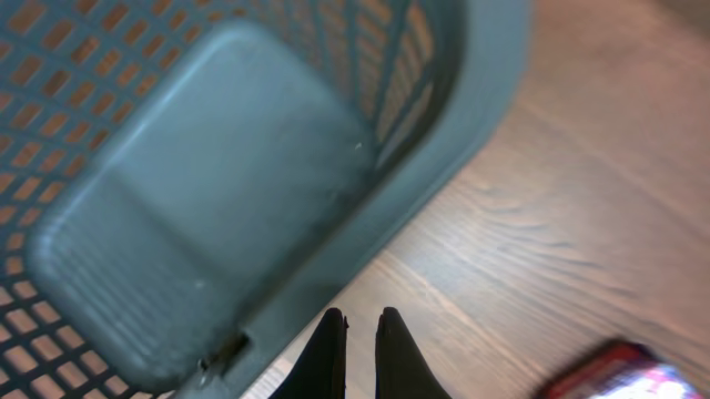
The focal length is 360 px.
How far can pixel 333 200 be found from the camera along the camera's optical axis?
14.47 inches

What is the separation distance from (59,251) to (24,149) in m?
0.128

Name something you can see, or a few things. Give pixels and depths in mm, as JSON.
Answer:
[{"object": "grey basket", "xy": [222, 166], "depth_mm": 380}]

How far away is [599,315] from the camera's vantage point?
14.51 inches

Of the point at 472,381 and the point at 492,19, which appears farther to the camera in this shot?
the point at 472,381

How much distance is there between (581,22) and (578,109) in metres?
0.095

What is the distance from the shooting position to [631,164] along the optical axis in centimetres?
37.3

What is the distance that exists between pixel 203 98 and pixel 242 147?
7.0 cm

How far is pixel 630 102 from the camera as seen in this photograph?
376mm

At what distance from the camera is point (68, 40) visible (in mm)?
279

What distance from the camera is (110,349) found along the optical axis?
1.204ft

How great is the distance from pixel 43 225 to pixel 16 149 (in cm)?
10.7

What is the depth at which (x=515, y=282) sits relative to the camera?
37.6cm

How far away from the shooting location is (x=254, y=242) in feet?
1.225

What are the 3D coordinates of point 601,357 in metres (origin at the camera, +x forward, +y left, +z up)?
(0.353, -0.243, -0.156)

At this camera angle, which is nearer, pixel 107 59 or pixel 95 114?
pixel 107 59

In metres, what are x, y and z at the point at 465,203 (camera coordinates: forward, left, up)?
(0.384, -0.115, -0.003)

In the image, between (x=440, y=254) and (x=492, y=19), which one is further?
(x=440, y=254)
